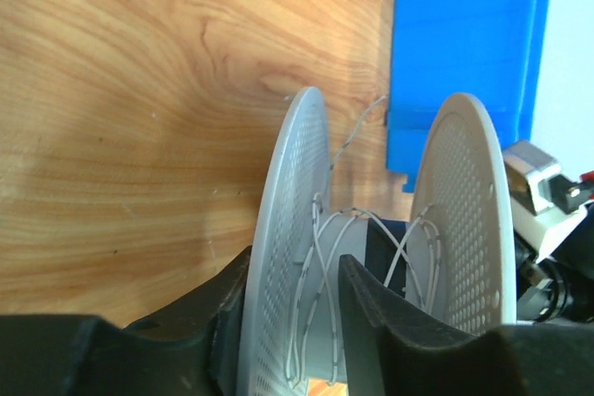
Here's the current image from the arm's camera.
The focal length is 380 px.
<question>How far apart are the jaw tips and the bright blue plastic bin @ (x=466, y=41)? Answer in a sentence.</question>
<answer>Right now, the bright blue plastic bin @ (x=466, y=41) is 26.3 centimetres from the gripper tips.</answer>
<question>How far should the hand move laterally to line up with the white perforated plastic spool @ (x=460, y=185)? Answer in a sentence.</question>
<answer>Taken left-right from the claw, the white perforated plastic spool @ (x=460, y=185) is located 6.8 centimetres to the right.</answer>
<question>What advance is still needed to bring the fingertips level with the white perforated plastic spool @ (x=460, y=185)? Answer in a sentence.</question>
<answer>Only counting the approach direction, the white perforated plastic spool @ (x=460, y=185) is forward of the fingertip plane by 3.2 centimetres.</answer>
